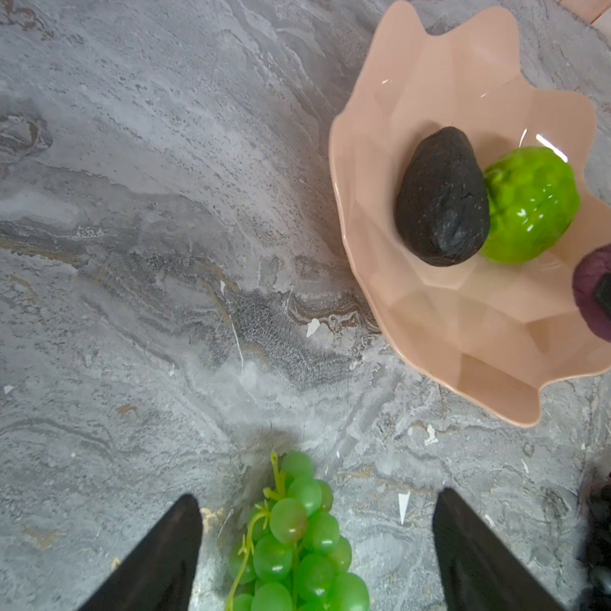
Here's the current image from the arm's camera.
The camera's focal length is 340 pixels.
Which side of the dark avocado is the inner side, facing the bumpy lime-green ball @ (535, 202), in the image, right or left?
Answer:
right
Nudging the fruit bowl @ (484, 323) so it sits further from the image's vertical centre line means moving it which way, left or right?
Answer:
right
Which direction of camera yaw, left or right, would take the bumpy lime-green ball farther from the middle of the image?
Answer:
left
